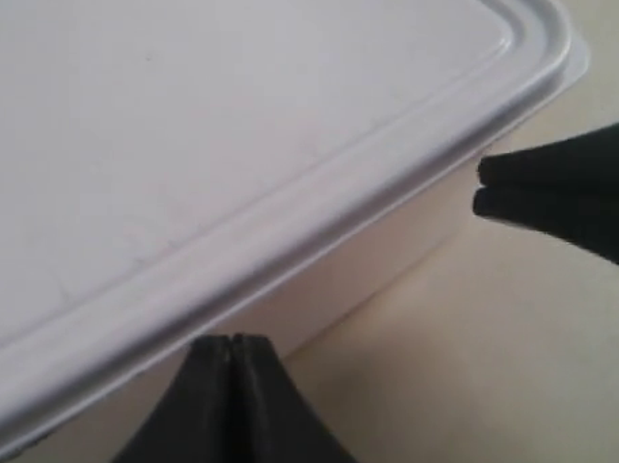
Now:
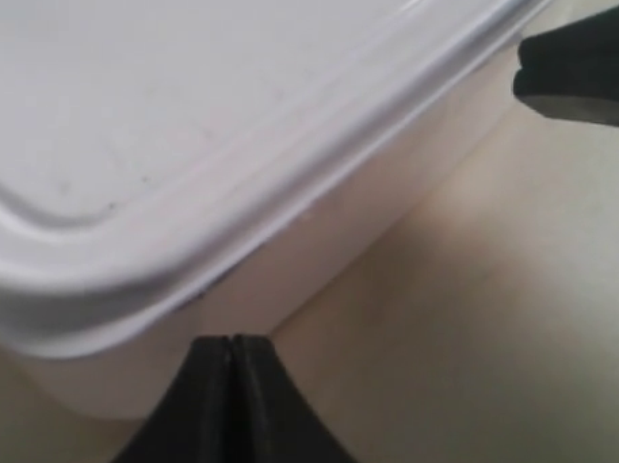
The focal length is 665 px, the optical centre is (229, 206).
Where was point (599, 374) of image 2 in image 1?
[402, 378]
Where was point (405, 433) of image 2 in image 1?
hidden
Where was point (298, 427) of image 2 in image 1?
on the gripper
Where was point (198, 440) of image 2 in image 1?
on the gripper
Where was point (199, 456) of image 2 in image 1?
on the gripper
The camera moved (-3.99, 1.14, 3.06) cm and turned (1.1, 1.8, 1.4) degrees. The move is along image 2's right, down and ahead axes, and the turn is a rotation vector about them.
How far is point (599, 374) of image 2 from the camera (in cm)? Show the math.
Match in image 1: (402, 378)
Lens distortion: small
Corrected for the turn = (402, 378) rotated by (-1.1, -1.8, -1.4) degrees = (385, 386)
Shift in x = 385 - 599 = -214 px
Pixels from centre = 385 - 229 = 156 px
Depth = (focal length * move right - pixels from centre * move ahead) / shift = (665 * (-3.99) - 156 * 3.06) / (-214) = (-2653.35 - 477.36) / (-214) = -3130.71 / (-214) = 14.6 cm
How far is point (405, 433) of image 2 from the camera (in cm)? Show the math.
Match in image 1: hidden, so can't triangulate
Depth by eye: about 14.2 cm
